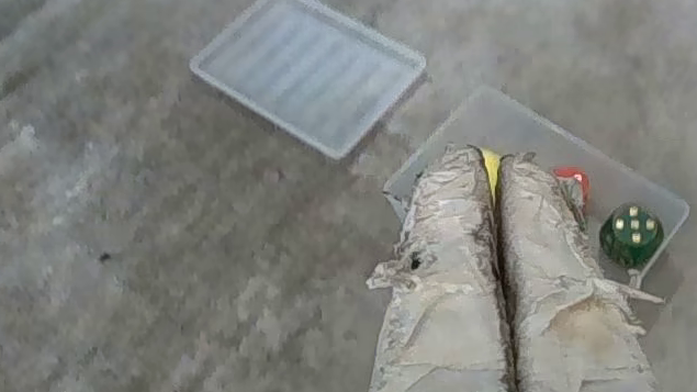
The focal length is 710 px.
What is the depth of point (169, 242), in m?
0.811
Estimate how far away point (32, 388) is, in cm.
74.0
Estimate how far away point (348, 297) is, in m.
0.761
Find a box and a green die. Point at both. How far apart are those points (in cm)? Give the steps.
Box: pixel (656, 199), depth ≈ 73.3 cm
Green die: pixel (630, 235), depth ≈ 71.0 cm
Gap across the image ≈ 5.0 cm
Depth gap = 73.3 - 71.0 = 2.3 cm
Total distance = sqrt(gap across the image^2 + depth gap^2) = sqrt(5.0^2 + 2.3^2) = 5.5 cm
